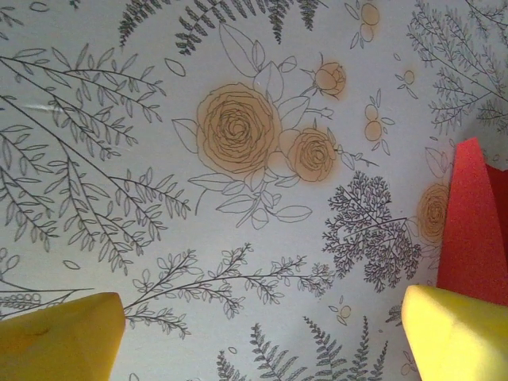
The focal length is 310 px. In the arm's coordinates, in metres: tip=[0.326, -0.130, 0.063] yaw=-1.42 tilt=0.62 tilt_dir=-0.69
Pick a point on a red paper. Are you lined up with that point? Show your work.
Red paper: pixel (473, 266)
Spot straight below the gripper: (211, 265)
Error right in the picture: about 0.156 m
Error up in the picture: about -0.018 m
Picture right, in the arm's axes = (cos(yaw), sin(yaw)) = (cos(-1.42), sin(-1.42)) = (0.150, -0.989)
Picture up, in the arm's axes = (-sin(yaw), cos(yaw)) = (0.989, 0.150)
Move = error right * picture right + error up * picture up = 0.156 * (0.150, -0.989) + (-0.018) * (0.989, 0.150) = (0.006, -0.157) m
Target = tip + move = (0.326, -0.130) + (0.006, -0.157) = (0.332, -0.287) m
Length of the move = sqrt(0.006^2 + (-0.157)^2) = 0.157 m
Lined up (within 0.02 m)? 0.157 >= 0.02, so no
